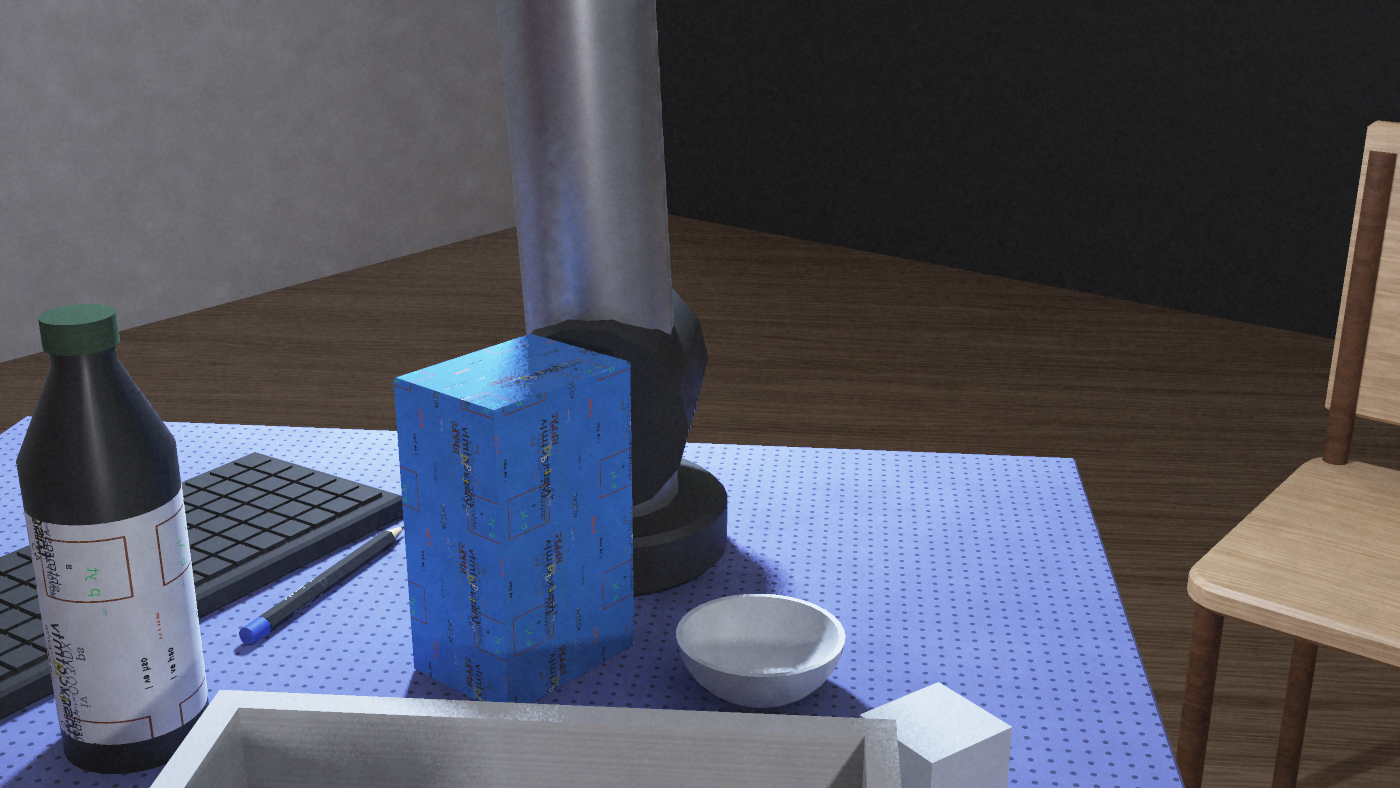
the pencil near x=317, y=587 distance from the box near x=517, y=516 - 7 inches
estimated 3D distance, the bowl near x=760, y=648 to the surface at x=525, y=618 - 5 inches
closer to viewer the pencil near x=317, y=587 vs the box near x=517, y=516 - the box
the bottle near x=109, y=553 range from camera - 25 inches
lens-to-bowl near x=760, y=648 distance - 30 inches
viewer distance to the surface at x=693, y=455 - 40 inches
